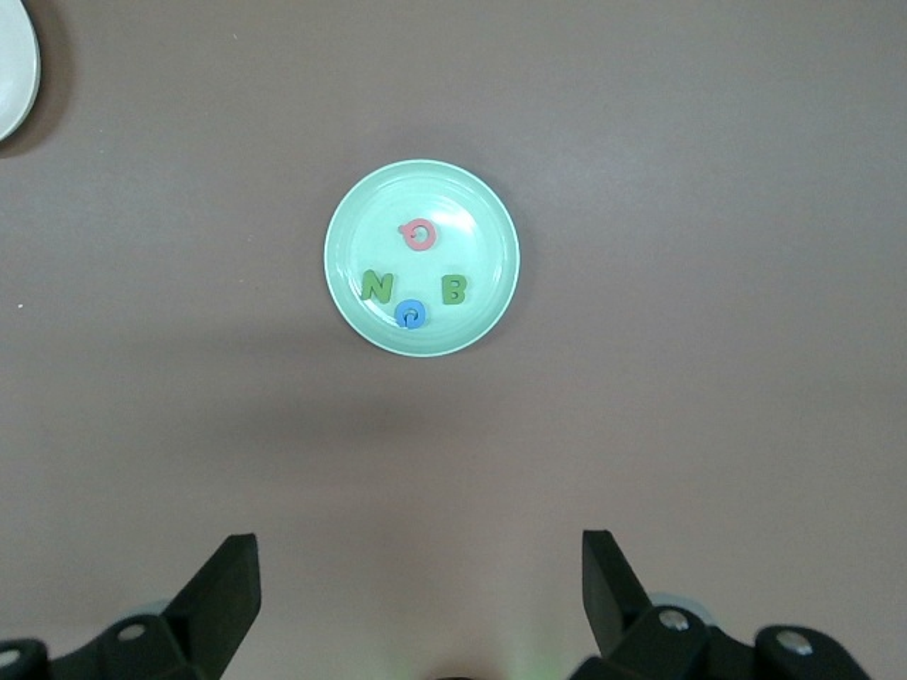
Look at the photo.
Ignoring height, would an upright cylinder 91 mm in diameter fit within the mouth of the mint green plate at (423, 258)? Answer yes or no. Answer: yes
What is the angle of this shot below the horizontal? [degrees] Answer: 80
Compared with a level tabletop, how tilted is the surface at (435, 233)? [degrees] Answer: 1
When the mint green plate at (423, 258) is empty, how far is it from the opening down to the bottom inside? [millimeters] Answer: 20
